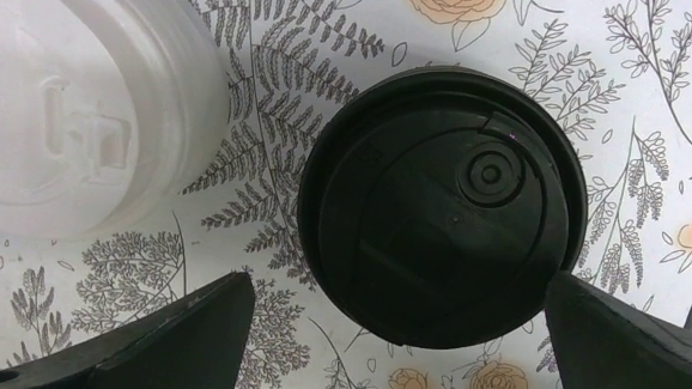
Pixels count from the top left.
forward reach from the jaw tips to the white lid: 35 mm.
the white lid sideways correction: Left: 110 mm.
